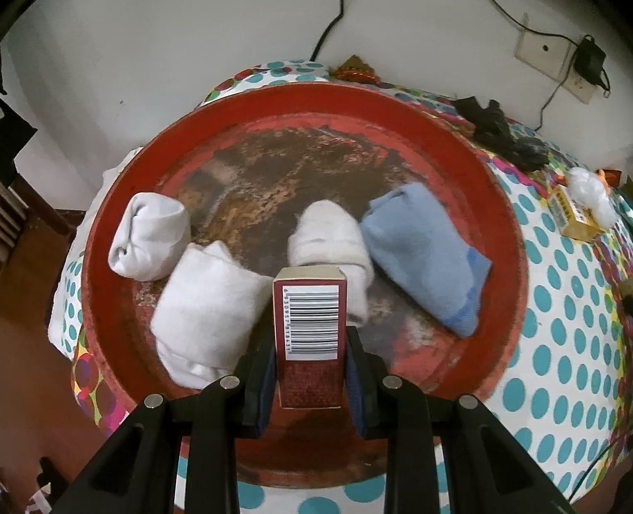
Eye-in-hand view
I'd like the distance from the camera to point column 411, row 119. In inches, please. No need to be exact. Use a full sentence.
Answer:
The picture puts point column 411, row 119 at a depth of 8 in.
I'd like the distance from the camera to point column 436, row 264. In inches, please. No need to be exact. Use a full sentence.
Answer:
The picture puts point column 436, row 264 at a depth of 5 in.
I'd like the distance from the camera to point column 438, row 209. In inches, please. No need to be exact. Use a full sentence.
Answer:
The picture puts point column 438, row 209 at a depth of 5 in.
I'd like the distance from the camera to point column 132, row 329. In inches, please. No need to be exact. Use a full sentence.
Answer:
The picture puts point column 132, row 329 at a depth of 6 in.
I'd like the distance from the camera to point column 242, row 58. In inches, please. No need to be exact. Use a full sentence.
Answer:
The picture puts point column 242, row 58 at a depth of 12 in.
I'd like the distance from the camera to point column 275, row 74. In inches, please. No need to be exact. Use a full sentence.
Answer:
The picture puts point column 275, row 74 at a depth of 11 in.
